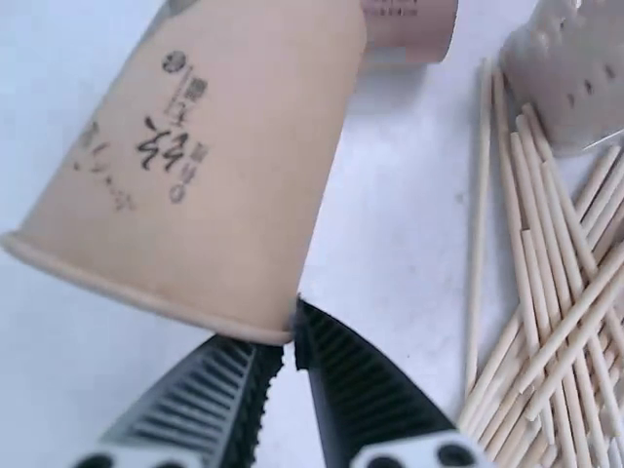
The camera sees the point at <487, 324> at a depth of 23.3 cm.
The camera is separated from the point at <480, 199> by 23.0 cm.
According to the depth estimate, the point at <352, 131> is 24.0 cm from the camera.
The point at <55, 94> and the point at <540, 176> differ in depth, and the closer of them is the point at <540, 176>.
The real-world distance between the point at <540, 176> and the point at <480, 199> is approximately 3.1 cm.
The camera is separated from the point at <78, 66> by 26.9 cm.
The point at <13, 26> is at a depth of 27.6 cm.
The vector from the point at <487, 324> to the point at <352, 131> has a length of 12.6 cm.
